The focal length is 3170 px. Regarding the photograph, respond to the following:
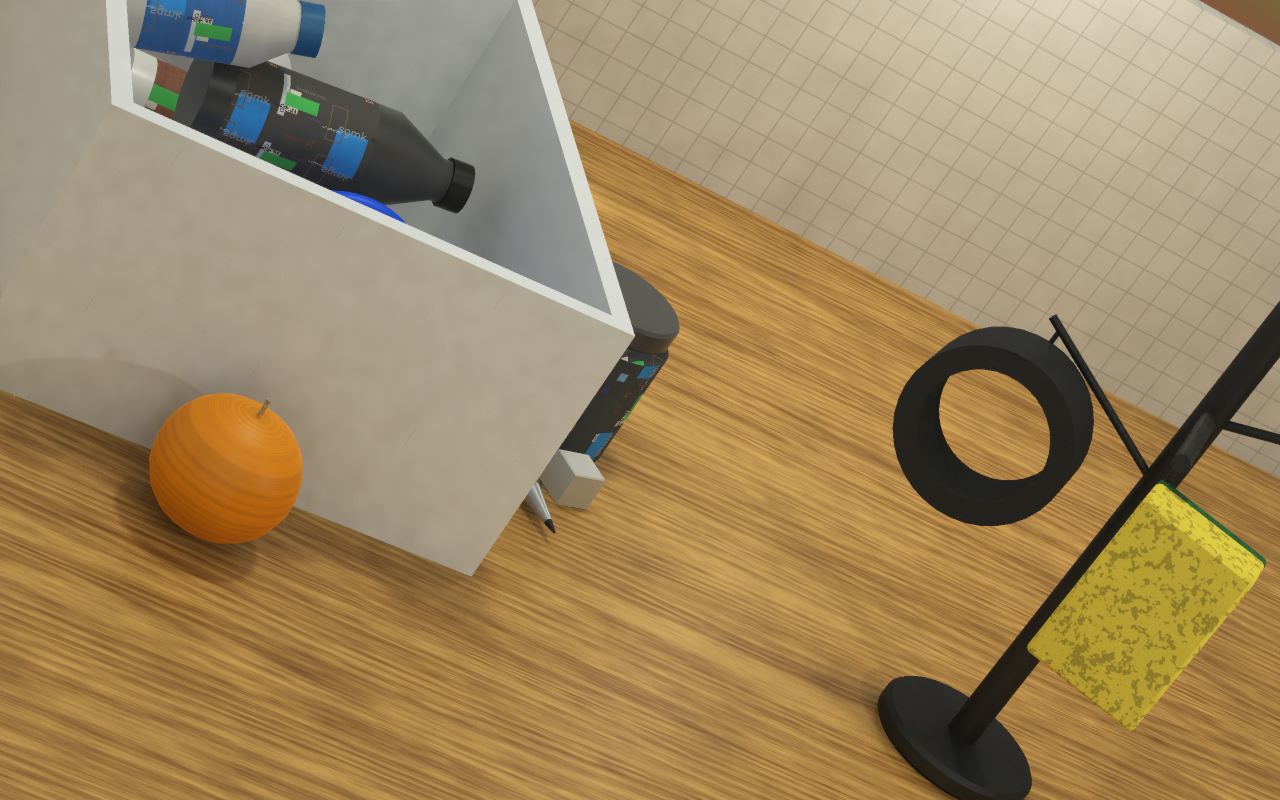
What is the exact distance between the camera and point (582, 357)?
1648 mm

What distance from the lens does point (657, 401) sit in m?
2.028

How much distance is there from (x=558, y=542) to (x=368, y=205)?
0.225 m

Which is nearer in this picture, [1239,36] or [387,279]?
[387,279]

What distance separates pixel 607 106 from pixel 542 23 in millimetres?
84

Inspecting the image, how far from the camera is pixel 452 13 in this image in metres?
1.959

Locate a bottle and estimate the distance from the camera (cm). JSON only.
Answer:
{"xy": [227, 29], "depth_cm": 172.3}

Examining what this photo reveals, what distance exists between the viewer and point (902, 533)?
2074 millimetres

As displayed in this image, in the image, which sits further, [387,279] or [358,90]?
[358,90]

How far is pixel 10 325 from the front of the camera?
1.581 m

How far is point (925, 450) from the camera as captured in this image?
177.9 centimetres

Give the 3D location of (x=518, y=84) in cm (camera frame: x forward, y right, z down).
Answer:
(190.0, -7.3, -18.9)

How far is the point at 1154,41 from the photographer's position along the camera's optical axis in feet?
7.739

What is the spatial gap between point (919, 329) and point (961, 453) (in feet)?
0.584

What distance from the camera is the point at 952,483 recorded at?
1780mm

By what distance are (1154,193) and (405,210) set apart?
27.38 inches

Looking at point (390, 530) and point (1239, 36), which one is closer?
point (390, 530)

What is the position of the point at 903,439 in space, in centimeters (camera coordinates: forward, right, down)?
(177.1, 14.7, 2.2)
